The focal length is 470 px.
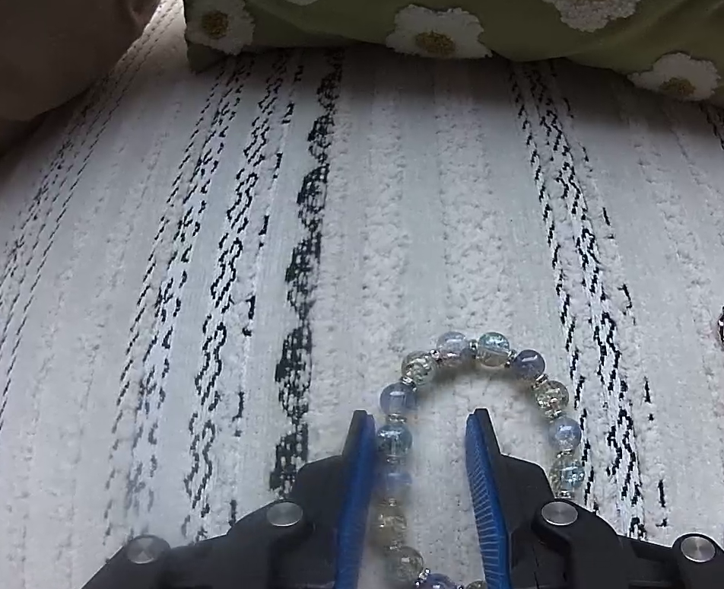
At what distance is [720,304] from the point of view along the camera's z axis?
0.437 ft

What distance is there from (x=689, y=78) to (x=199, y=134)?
23.1cm

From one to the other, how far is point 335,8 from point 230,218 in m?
0.10

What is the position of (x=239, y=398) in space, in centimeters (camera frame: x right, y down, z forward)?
(-3.8, 3.2, 13.9)

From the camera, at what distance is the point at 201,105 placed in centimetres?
21.3

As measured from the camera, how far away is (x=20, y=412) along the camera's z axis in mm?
145

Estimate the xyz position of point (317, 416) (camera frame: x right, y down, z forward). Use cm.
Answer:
(-1.3, 3.6, 13.4)

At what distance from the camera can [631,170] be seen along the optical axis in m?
0.17

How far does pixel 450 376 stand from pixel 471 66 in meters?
0.15

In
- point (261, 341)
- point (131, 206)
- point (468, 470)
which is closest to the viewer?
point (468, 470)

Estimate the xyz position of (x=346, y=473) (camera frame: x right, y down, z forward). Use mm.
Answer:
(-4, 37, 93)

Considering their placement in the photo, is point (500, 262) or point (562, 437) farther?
point (500, 262)

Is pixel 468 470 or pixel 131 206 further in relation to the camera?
pixel 131 206

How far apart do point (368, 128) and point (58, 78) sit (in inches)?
7.36

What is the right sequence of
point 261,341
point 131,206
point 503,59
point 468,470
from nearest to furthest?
point 468,470, point 261,341, point 131,206, point 503,59

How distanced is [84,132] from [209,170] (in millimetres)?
107

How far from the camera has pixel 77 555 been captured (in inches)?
4.64

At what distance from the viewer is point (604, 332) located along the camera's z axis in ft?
0.44

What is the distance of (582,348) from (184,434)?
128 millimetres

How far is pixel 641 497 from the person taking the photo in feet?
0.36

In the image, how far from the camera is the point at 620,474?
11.3cm

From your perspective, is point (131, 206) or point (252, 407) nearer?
point (252, 407)

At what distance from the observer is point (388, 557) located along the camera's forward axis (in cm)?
11.2
